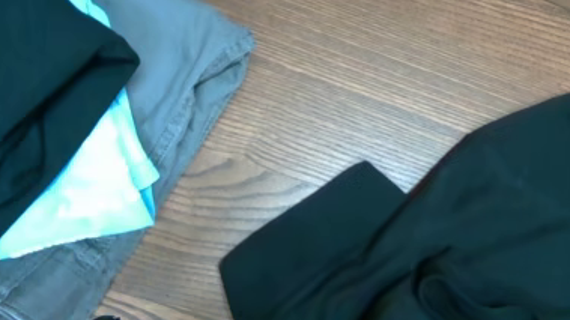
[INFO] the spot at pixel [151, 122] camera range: 13.3 in
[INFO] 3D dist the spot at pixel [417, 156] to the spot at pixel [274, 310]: 6.9 in
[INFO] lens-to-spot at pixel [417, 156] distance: 16.3 in
